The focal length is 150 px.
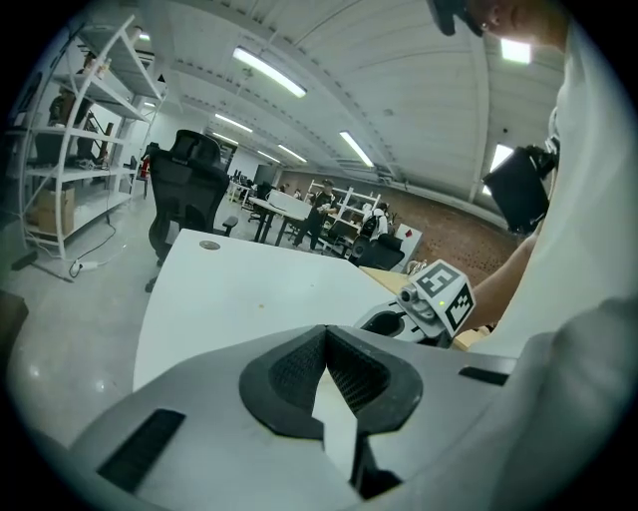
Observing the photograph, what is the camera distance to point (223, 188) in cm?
66.8

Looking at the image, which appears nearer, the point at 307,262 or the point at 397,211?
the point at 307,262

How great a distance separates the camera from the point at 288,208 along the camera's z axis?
2.350 m

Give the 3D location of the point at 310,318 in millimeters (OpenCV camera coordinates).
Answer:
(-23, 131, 287)

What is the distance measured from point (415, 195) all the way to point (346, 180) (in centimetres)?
240.4

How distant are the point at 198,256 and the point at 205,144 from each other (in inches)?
26.02

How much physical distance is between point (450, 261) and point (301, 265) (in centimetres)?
380.8

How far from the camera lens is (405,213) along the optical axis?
3.657m

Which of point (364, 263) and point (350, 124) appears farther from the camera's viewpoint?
point (350, 124)

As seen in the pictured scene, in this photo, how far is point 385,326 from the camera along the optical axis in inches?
8.70

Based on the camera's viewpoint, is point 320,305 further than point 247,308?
Yes

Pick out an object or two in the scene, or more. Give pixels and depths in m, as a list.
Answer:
- black office chair [190,184]: 0.582 m

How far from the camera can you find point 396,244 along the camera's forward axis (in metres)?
1.689

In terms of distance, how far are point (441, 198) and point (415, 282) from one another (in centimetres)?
393.5

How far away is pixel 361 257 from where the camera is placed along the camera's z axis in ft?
6.315

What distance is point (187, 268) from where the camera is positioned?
23.9cm

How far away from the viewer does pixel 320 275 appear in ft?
1.664

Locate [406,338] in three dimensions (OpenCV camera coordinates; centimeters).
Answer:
(11.1, 11.3, 16.8)
